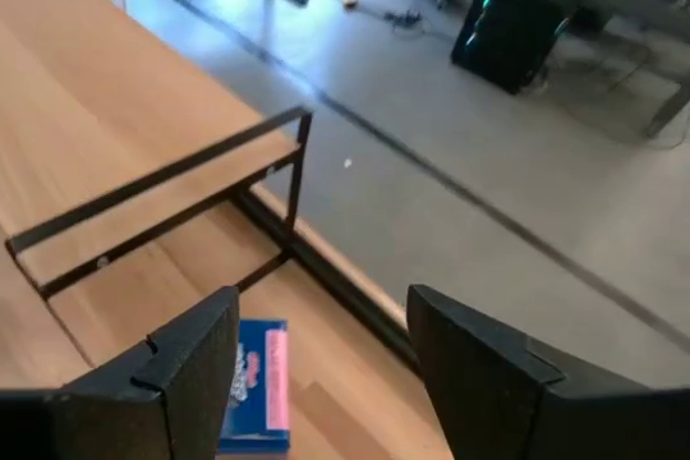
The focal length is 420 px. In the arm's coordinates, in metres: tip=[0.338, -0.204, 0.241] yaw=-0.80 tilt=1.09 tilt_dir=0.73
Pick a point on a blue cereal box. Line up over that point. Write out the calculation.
Blue cereal box: pixel (257, 415)
Spot straight below the gripper: (288, 441)
Error right in the image: about -0.016 m
Error up in the image: about 0.011 m
Image right, in the arm's axes = (cos(yaw), sin(yaw)) = (cos(-0.80), sin(-0.80)) = (0.697, -0.717)
Image up, in the arm's axes = (-sin(yaw), cos(yaw)) = (0.717, 0.697)
Move = error right * image right + error up * image up = -0.016 * (0.697, -0.717) + 0.011 * (0.717, 0.697) = (-0.003, 0.019) m
Target = tip + move = (0.338, -0.204) + (-0.003, 0.019) = (0.335, -0.185) m
Distance to move = sqrt((-0.003)^2 + 0.019^2) = 0.019 m
Lined up already (within 0.02 m)? 0.019 < 0.02, so yes
